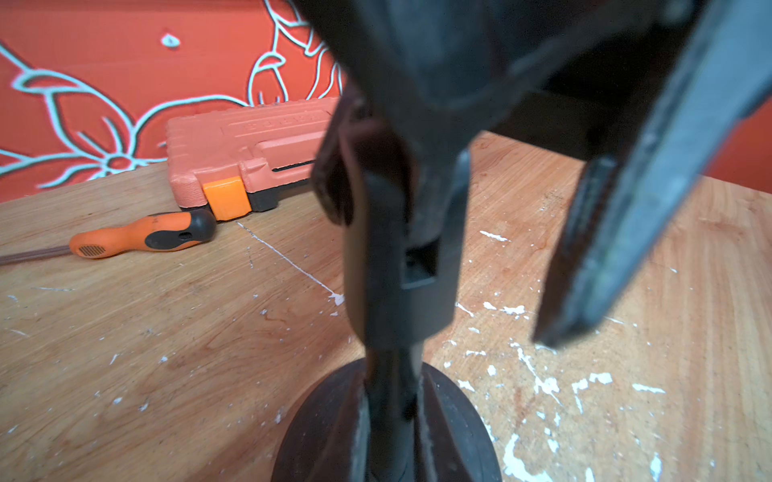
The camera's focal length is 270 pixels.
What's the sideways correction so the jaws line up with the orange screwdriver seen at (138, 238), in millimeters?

From here, 225 mm left.

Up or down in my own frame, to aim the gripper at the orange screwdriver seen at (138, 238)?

The gripper should go down.

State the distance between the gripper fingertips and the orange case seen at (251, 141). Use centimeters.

31 cm from the fingertips.

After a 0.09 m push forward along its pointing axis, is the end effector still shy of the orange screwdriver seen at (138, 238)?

Yes

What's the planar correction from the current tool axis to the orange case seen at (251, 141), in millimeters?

Go 162 mm left and 35 mm up.

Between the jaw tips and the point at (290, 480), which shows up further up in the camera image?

The jaw tips are further up in the camera image.

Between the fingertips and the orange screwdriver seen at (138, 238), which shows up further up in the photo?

In the photo, the orange screwdriver seen at (138, 238) appears further up.

